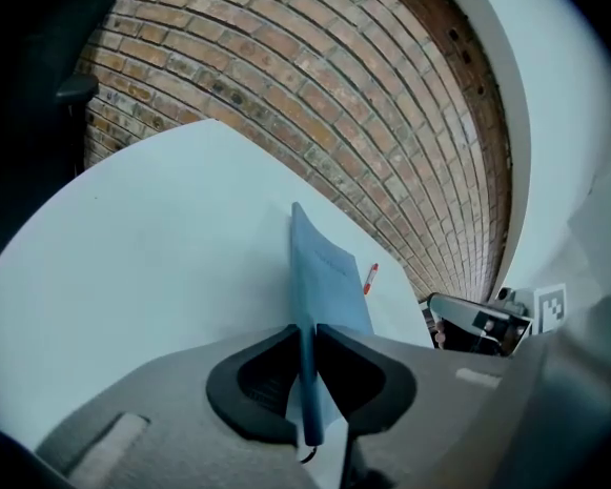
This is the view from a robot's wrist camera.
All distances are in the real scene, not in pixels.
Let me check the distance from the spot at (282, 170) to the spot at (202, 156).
approx 168 mm
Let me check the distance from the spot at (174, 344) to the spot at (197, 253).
approx 65 mm
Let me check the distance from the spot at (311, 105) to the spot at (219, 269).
approx 439 mm
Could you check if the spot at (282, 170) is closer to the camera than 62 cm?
yes
